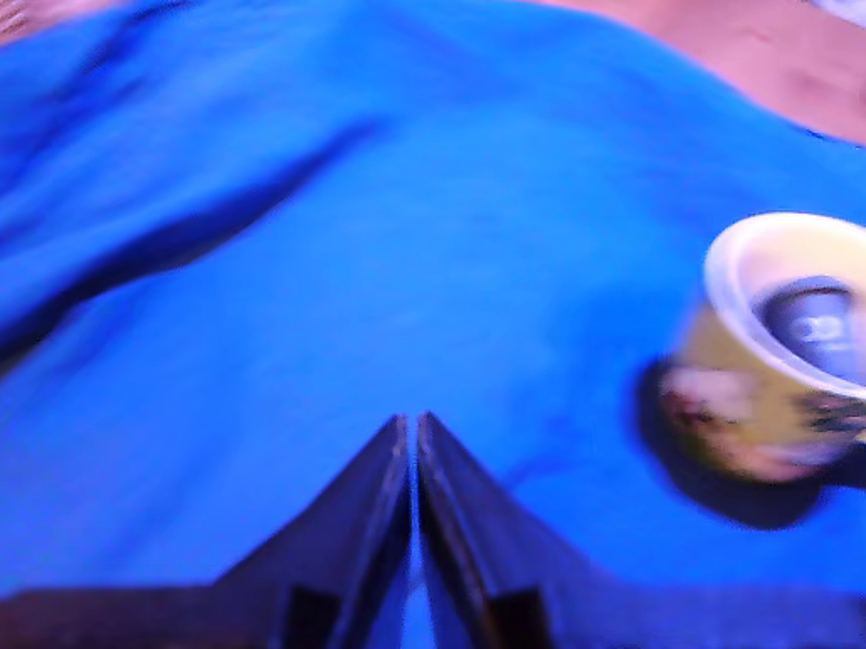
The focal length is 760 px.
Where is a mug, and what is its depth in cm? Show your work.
Location: (754, 407)
Edge pixels: (786, 214), (786, 480)
Size in pixels = 480 − 214 = 266 px
Actual size ≈ 10.2 cm
Depth = focal length × actual size ÷ size in pixels = 760 × 10.2 ÷ 266 = 29.1 cm
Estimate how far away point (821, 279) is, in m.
0.291
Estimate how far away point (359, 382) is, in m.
0.317
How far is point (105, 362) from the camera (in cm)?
31.4
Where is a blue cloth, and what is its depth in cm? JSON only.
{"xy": [261, 209], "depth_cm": 36.9}
